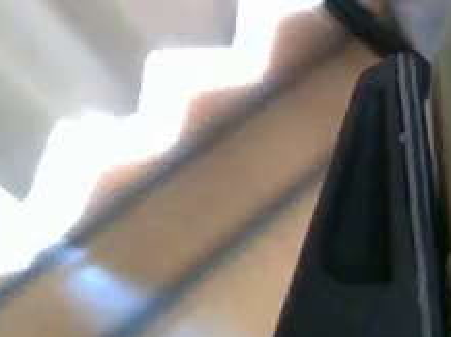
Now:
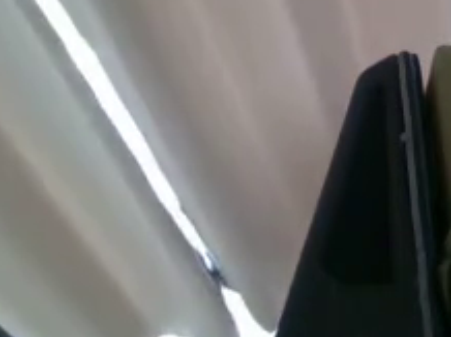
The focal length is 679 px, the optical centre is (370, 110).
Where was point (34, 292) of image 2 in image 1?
out of view
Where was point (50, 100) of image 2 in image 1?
out of view
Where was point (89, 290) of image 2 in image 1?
out of view
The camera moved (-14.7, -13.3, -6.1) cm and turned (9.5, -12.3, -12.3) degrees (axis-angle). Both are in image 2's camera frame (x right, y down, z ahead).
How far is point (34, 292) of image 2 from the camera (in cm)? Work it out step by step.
In image 1: out of view, so can't triangulate
Depth ≈ 85.9 cm
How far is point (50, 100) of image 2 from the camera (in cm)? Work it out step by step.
In image 1: out of view, so can't triangulate
Depth ≈ 66.4 cm
